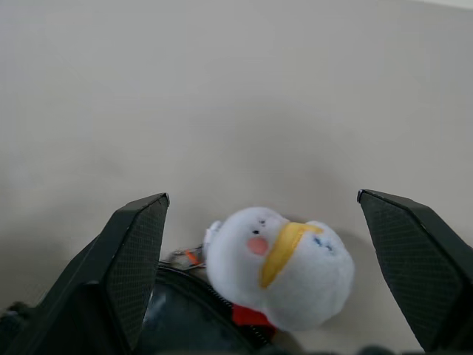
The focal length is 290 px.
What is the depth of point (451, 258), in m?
0.062
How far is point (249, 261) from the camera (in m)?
0.132
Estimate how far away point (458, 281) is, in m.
0.060
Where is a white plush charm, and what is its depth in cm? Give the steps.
Position in the image: (288, 270)
Edge pixels: (204, 250), (350, 289)
Size in pixels = √((350 − 204)² + (289 − 250)²) = 151 px
Physical size ≈ 7.2 cm
Distance = focal length × physical size ÷ size in pixels = 290 × 7.2 ÷ 151 = 13.8 cm
